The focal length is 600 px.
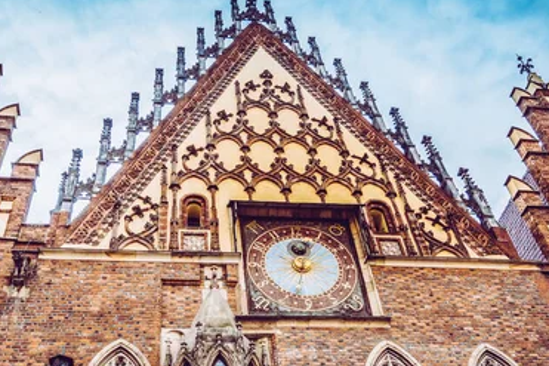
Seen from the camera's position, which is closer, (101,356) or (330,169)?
(101,356)

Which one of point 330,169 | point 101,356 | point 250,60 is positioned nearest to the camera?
point 101,356

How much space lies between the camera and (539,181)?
1480cm

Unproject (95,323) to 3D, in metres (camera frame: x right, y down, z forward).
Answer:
(-2.97, 2.33, 9.67)

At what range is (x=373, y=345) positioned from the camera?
1030cm

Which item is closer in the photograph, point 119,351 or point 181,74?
point 119,351

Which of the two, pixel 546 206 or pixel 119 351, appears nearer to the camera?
pixel 119 351

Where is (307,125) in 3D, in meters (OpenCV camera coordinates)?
(0.78, -1.39, 14.75)

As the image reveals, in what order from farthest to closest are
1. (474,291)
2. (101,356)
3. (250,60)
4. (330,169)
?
(250,60)
(330,169)
(474,291)
(101,356)

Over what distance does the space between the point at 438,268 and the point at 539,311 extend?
1.98 meters

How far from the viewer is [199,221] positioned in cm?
1217

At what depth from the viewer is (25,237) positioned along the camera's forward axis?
10836 mm

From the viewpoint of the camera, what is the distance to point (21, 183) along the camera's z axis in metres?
11.7

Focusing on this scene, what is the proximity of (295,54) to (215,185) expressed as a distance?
19.8 ft

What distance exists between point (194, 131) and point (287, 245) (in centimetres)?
380

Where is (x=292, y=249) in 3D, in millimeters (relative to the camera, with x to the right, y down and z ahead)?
(347, 1325, 11908)

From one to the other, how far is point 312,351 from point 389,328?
5.11 feet

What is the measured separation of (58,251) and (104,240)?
93cm

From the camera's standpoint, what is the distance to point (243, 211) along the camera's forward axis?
12.2 m

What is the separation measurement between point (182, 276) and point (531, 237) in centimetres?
810

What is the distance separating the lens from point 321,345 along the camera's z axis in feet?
33.2

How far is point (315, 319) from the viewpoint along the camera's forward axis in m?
10.4

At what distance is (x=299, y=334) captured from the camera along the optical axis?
10.2 meters
